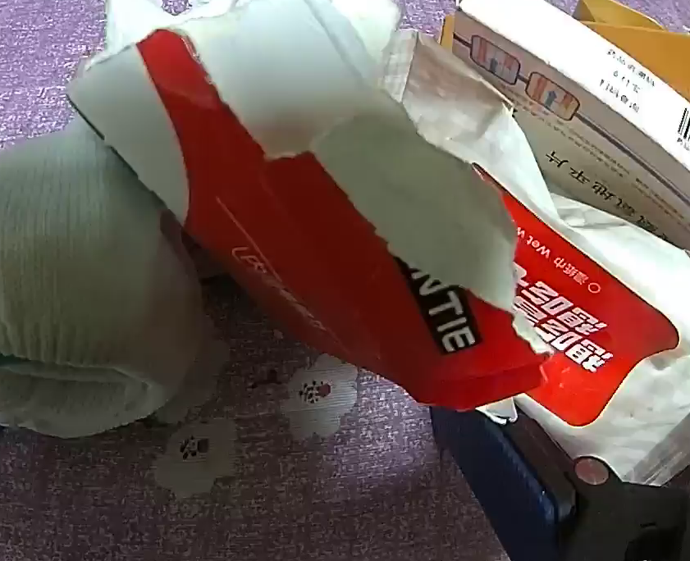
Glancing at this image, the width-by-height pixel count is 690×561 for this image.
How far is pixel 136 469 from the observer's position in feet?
0.331

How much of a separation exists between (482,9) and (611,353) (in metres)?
0.078

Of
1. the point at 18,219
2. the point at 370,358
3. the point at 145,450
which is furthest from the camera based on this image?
the point at 145,450

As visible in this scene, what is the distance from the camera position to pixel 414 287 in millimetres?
65

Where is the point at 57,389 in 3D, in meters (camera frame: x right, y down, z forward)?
(-0.050, 0.021, 0.078)

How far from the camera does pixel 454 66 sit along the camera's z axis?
0.336ft

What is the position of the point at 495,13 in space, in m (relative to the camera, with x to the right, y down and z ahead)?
(0.032, -0.049, 0.085)

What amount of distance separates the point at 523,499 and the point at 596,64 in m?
0.078

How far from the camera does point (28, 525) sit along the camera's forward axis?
88 mm

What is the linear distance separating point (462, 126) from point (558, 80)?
0.080ft

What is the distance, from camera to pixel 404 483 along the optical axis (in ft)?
0.373

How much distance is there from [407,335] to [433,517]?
65 mm

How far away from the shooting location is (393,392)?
12.3 centimetres

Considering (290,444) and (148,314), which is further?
(290,444)

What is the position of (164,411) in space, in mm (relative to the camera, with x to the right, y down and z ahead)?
(-40, 31, 108)

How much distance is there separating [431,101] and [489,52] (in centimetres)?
2.0

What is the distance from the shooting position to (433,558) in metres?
0.107

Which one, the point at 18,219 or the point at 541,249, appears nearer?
the point at 18,219

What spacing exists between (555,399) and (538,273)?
0.035 m

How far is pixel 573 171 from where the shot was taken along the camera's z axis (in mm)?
98

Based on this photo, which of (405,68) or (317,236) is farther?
(405,68)

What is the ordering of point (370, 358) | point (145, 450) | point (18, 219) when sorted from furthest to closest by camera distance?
point (145, 450), point (370, 358), point (18, 219)

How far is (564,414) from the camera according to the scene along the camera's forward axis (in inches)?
4.48
